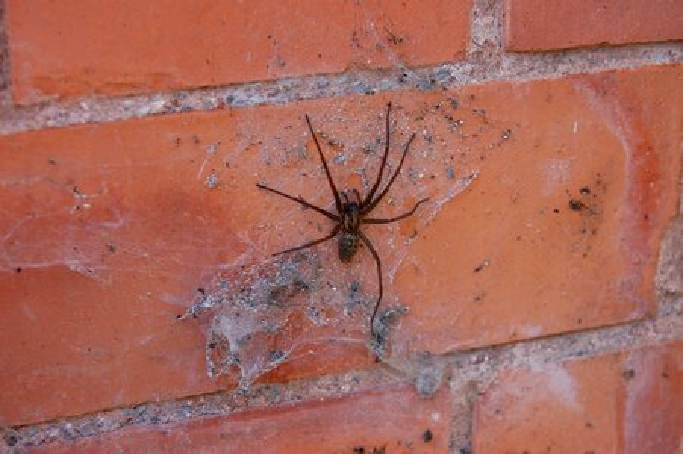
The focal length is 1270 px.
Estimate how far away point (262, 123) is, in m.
0.288
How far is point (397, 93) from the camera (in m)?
0.296
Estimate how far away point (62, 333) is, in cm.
28.4
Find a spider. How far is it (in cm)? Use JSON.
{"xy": [353, 212], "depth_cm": 29.6}
